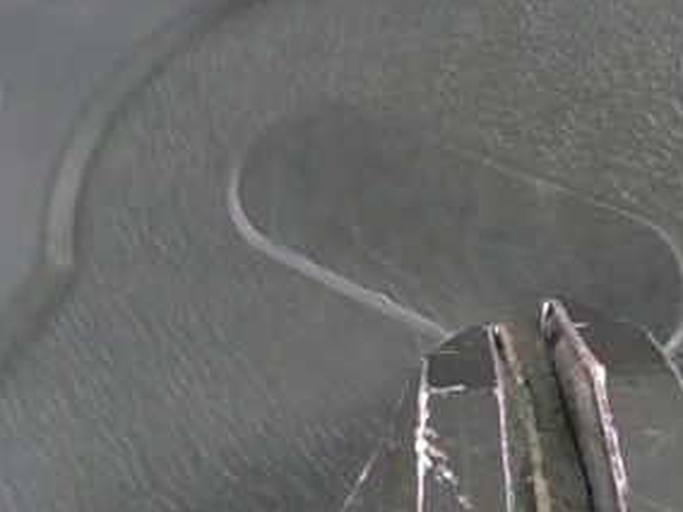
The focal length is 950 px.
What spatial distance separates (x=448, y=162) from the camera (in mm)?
118

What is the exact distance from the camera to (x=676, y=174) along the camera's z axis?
0.363ft

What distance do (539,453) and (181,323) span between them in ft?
0.179

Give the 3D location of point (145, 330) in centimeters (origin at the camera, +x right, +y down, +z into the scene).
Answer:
(-2.2, 0.9, 11.3)

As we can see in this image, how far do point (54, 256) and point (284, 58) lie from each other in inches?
1.57

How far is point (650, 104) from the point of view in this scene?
0.381ft

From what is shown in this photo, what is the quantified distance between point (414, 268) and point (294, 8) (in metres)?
0.046

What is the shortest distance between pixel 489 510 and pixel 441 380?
0.016 metres

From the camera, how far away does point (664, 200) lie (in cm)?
10.9

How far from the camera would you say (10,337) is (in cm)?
11.6

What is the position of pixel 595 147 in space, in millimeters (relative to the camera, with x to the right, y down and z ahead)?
(31, -13, 115)

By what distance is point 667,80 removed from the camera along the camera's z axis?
0.117 metres

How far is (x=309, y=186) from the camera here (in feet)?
0.394

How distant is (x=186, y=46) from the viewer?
0.135 meters

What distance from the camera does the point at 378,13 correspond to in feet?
0.435

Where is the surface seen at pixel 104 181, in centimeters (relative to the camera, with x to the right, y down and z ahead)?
(-3.0, -0.9, 12.5)

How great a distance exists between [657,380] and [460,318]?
0.038 m

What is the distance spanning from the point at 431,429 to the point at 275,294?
0.046 meters
